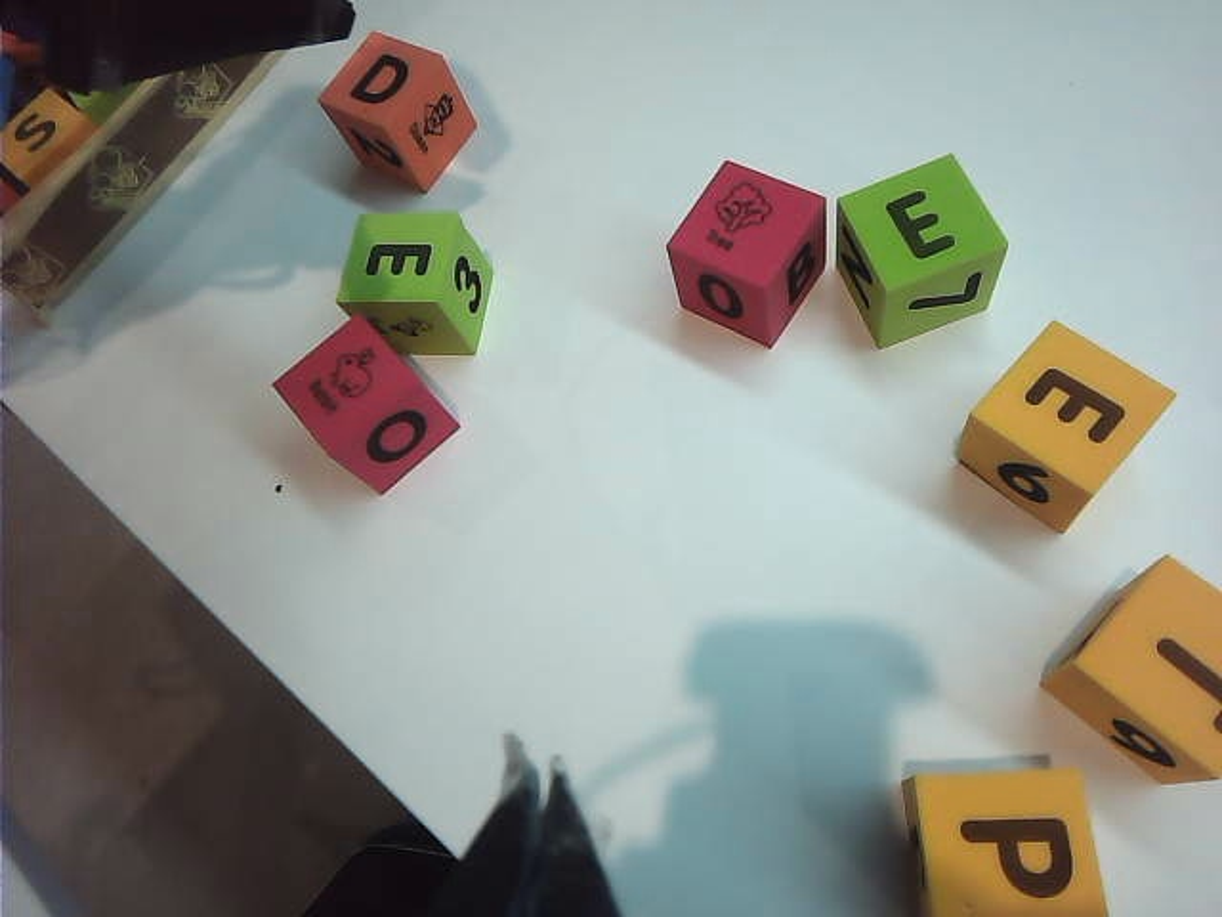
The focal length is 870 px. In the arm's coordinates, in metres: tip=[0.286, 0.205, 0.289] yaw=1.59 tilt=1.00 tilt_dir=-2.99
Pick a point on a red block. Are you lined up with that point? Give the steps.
Red block: at (369, 402)
Going straight down, the gripper lands at: (738, 849)
Error right in the picture ≈ -0.149 m
Error up in the picture ≈ 0.174 m
Picture right, in the arm's axes = (cos(yaw), sin(yaw)) = (cos(1.59), sin(1.59)) = (-0.019, 1.000)
Picture up, in the arm's axes = (-sin(yaw), cos(yaw)) = (-1.000, -0.019)
Move = error right × picture right + error up × picture up = -0.149 × (-0.019, 1.000) + 0.174 × (-1.000, -0.019) = (-0.171, -0.152) m
Target = tip + move = (0.286, 0.205) + (-0.171, -0.152) = (0.115, 0.053) m
Distance to move = √((-0.171)² + (-0.152)²) = 0.229 m
Lined up (within 0.02 m)? 0.229 ≥ 0.02, so no
